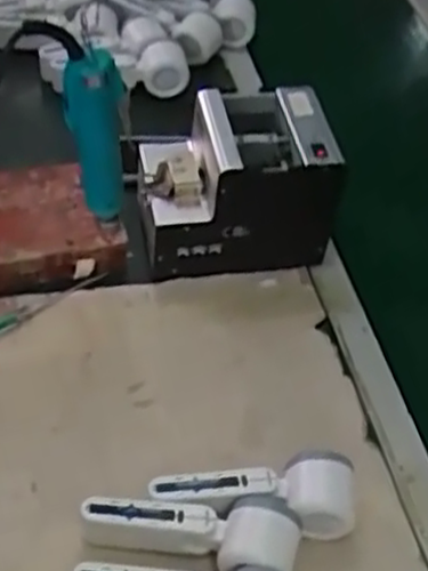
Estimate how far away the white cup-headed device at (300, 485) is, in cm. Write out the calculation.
Endpoints: (149, 494), (354, 494)
Real size ≈ 16.6 cm
Size in pixels = 354 − 149 = 205 px
Focal length ≈ 830 px
Depth = focal length × real size / size in pixels = 830 × 16.6 / 205 = 67.2 cm
